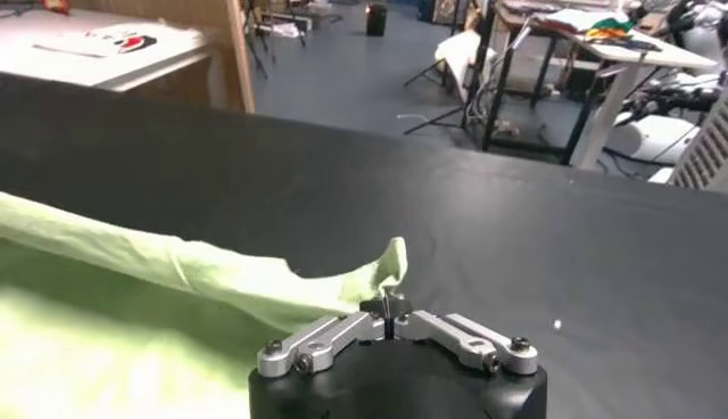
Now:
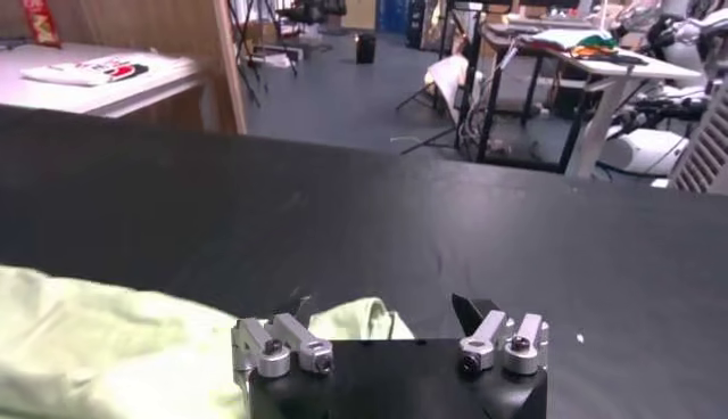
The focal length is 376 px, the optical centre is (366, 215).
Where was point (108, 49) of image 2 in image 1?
[116, 17]
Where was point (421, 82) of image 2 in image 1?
[431, 58]
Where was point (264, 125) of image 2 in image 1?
[270, 98]
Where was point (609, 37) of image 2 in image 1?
[625, 19]
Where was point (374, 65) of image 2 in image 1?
[384, 38]
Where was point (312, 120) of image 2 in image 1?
[319, 94]
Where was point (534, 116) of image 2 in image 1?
[544, 98]
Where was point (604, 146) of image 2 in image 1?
[612, 133]
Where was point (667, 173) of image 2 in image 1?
[674, 162]
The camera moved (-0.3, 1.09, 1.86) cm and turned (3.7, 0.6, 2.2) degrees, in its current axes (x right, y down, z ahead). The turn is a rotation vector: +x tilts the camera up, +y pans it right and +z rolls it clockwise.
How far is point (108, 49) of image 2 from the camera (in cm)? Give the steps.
Same point in image 1: (116, 17)
Lens distortion: small
With the camera's turn undone = (116, 17) rotated by (-3.7, -0.6, -2.2) degrees = (111, 55)
Shift in y = 55 - 49 = 6 px, too small to triangulate
Depth by eye ~ 118.3 cm
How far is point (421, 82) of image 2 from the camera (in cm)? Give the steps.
Same point in image 1: (431, 58)
Lens distortion: small
With the camera's turn undone = (431, 58) rotated by (-3.7, -0.6, -2.2) degrees = (420, 84)
Shift in y = 84 - 82 = 2 px, too small to triangulate
Depth by eye ~ 415.6 cm
